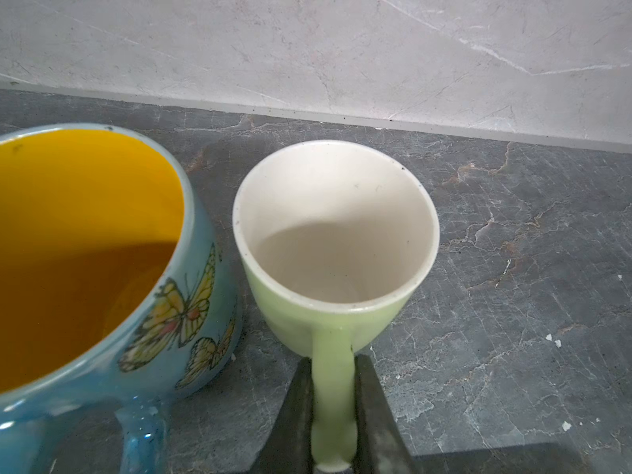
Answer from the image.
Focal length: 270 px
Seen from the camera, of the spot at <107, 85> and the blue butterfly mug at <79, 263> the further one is the spot at <107, 85>.
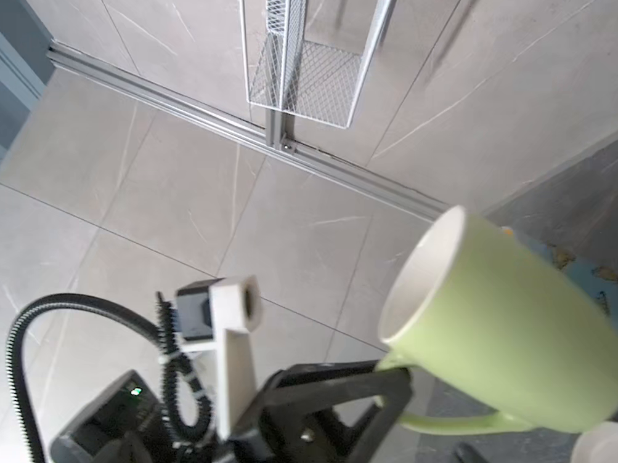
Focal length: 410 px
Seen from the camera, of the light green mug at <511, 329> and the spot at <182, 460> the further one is the spot at <182, 460>.
